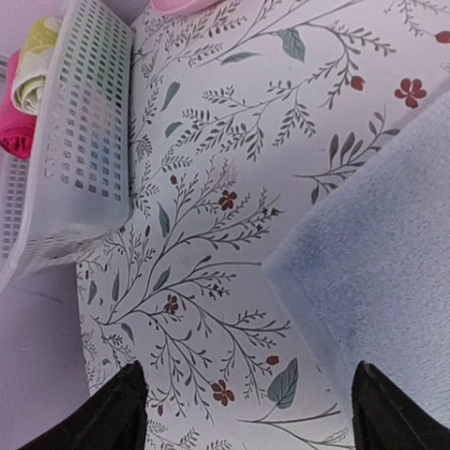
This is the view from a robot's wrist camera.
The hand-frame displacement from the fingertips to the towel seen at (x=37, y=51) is 9.3 in to the left, 5.6 in up and 10.3 in forward.
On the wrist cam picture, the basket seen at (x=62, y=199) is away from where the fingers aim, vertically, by 0.5 in up.
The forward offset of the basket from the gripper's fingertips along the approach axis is 5.1 in.
